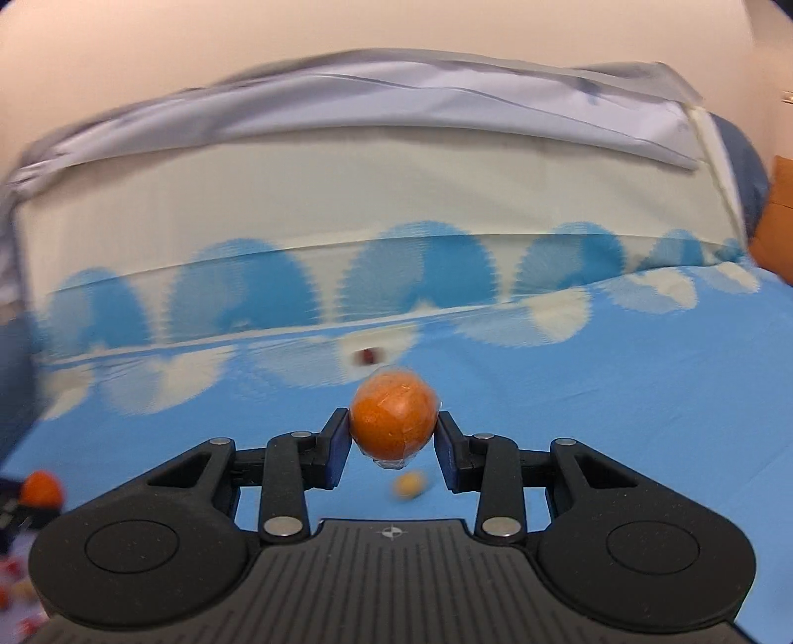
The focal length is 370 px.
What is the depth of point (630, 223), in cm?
61.9
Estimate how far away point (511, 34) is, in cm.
58.0
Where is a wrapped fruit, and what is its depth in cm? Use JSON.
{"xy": [409, 484], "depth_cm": 31.5}
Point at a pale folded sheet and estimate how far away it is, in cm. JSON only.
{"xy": [397, 108], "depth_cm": 50.6}
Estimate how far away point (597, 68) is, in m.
0.620
